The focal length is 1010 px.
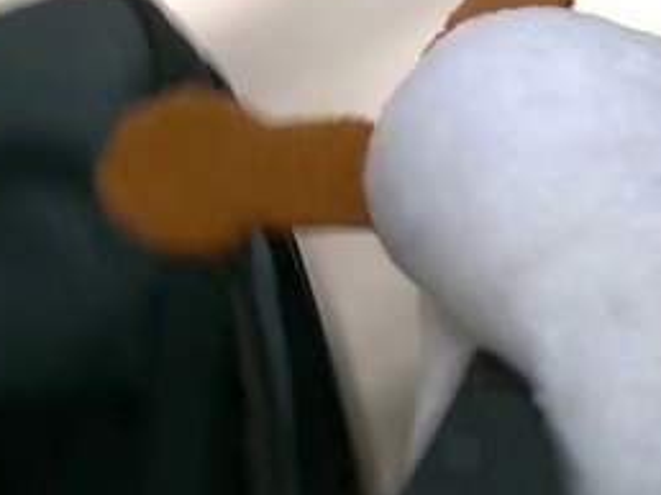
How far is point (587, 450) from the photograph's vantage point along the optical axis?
0.063 metres

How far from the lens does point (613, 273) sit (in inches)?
2.65

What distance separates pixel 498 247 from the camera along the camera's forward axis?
0.073 meters

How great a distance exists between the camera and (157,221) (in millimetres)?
110

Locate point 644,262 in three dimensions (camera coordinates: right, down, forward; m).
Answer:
(0.022, 0.001, 0.067)

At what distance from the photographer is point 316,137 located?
0.391 ft

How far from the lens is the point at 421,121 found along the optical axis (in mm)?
87

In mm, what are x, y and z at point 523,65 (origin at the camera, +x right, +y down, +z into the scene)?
(16, -15, 82)

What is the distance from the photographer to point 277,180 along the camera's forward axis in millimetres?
112

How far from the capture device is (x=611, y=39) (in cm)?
8.6

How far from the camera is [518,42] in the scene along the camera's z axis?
84mm

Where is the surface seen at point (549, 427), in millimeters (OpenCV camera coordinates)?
(14, 12, 65)
